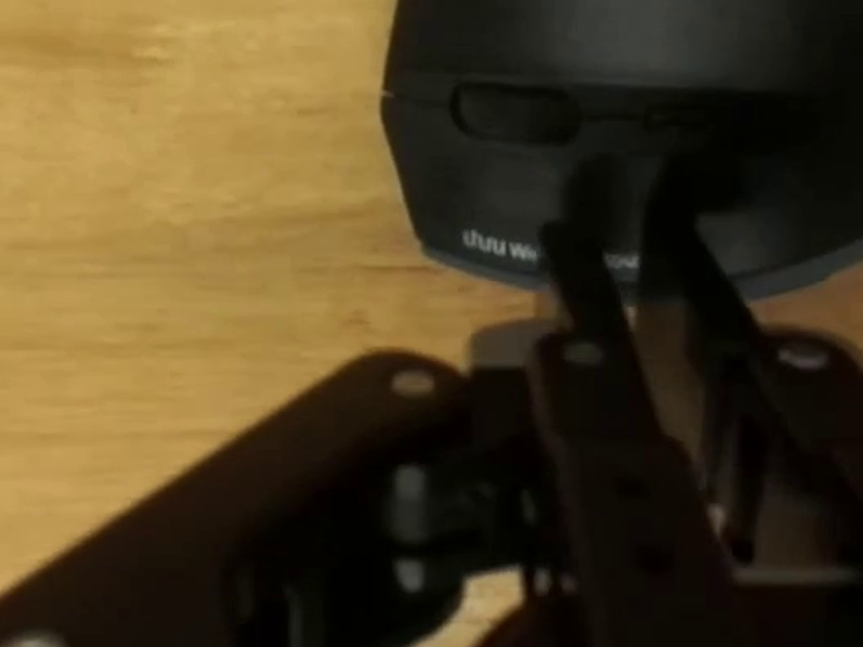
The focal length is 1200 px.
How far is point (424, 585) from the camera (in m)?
0.123
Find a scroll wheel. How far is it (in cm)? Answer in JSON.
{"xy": [504, 111], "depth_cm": 17.2}
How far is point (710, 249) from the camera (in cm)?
15.8
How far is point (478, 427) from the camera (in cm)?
12.3
